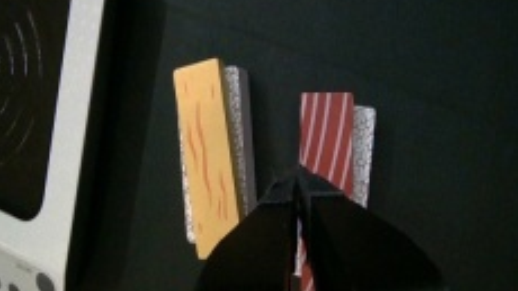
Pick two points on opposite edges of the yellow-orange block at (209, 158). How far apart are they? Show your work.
Actual size ≈ 2.4 cm
Opposite edges: (185, 161), (230, 156)
Apparent size = √((230 − 185)² + (161 − 156)²) = 45 px
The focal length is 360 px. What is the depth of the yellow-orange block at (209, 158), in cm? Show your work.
Depth = focal length × actual size / apparent size = 360 × 2.4 / 45 = 19.2 cm
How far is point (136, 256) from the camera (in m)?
0.228
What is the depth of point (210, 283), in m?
0.077
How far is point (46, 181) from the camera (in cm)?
20.2
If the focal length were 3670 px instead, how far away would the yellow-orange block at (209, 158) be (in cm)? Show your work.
Depth = focal length × actual size / apparent size = 3670 × 2.4 / 45 = 195.7 cm
